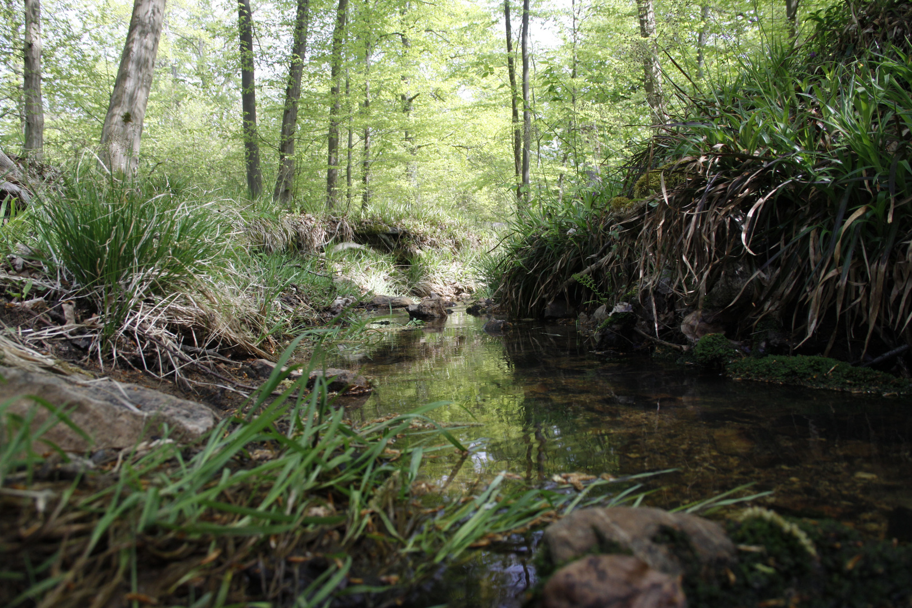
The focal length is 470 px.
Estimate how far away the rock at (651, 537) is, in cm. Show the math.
Opposite edges: (543, 534), (735, 546)
Physical span: about 36.9 cm
Span in the image = sqrt((735 - 543)^2 + (546 - 534)^2) = 192 px
Depth = focal length * physical span / span in the image = 470 * 36.9 / 192 = 90.3 cm
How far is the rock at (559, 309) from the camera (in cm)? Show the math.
Opposite edges: (543, 314), (575, 312)
Physical span: about 35.5 cm
Span in the image = sqrt((575 - 543)^2 + (314 - 312)^2) = 32 px
Depth = focal length * physical span / span in the image = 470 * 35.5 / 32 = 521.4 cm
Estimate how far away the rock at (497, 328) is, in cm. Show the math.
Opposite edges: (483, 325), (511, 329)
Physical span: about 29.1 cm
Span in the image = sqrt((511 - 483)^2 + (329 - 325)^2) = 28 px
Depth = focal length * physical span / span in the image = 470 * 29.1 / 28 = 488.5 cm
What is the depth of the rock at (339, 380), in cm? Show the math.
Opposite edges: (309, 375), (371, 386)
Physical span: about 33.2 cm
Span in the image = sqrt((371 - 309)^2 + (386 - 375)^2) = 63 px
Depth = focal length * physical span / span in the image = 470 * 33.2 / 63 = 247.7 cm
